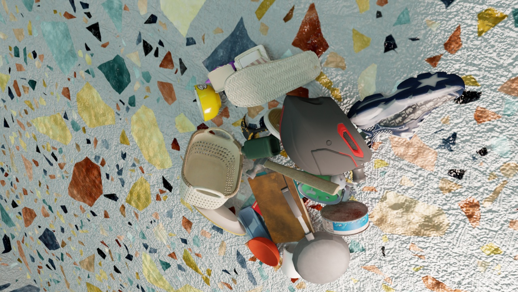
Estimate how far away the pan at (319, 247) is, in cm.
108.7
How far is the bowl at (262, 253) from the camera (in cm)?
123.2
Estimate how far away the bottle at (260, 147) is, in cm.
111.8
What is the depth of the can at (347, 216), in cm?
103.0
